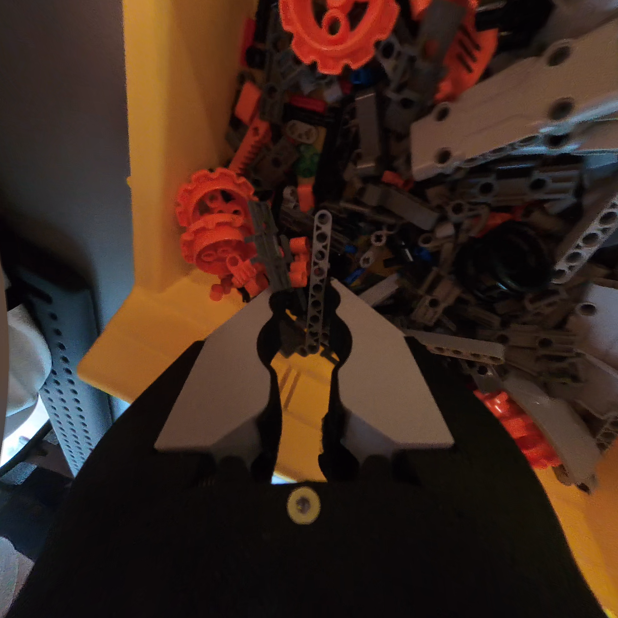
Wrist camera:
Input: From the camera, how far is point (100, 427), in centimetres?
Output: about 38 cm
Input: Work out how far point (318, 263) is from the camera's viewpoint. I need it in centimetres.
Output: about 13 cm
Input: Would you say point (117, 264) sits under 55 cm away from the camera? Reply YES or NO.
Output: YES
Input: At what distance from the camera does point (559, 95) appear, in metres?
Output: about 0.08 m
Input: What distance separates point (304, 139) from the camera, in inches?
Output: about 5 in
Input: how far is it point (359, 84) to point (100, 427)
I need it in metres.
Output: about 0.47 m
